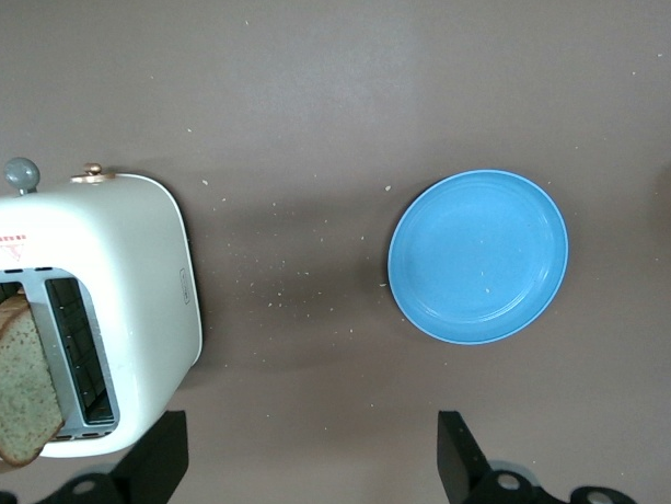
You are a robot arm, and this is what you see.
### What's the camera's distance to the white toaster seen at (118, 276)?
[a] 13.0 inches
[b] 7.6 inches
a

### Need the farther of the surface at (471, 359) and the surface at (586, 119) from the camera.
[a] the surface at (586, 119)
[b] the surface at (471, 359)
b

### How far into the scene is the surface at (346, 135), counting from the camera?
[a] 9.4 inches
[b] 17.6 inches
b

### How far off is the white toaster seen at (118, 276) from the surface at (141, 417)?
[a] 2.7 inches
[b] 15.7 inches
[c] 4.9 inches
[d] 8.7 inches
c

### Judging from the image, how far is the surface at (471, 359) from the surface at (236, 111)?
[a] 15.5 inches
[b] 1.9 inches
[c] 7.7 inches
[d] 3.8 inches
a

